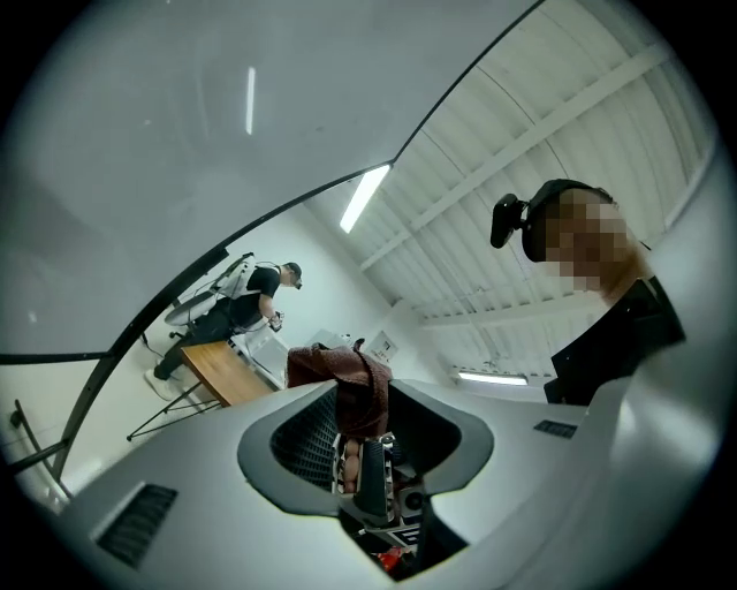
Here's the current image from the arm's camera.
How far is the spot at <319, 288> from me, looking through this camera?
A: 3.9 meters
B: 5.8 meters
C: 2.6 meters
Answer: C
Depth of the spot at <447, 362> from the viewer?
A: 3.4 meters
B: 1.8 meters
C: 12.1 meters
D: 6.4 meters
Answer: A
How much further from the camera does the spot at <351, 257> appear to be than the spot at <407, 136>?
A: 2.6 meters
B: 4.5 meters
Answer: A
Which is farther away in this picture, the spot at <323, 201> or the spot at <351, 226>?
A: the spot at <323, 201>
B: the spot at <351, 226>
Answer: A
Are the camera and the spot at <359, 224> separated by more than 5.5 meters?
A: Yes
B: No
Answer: B
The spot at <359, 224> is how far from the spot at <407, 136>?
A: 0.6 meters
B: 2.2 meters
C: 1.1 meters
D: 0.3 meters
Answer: B
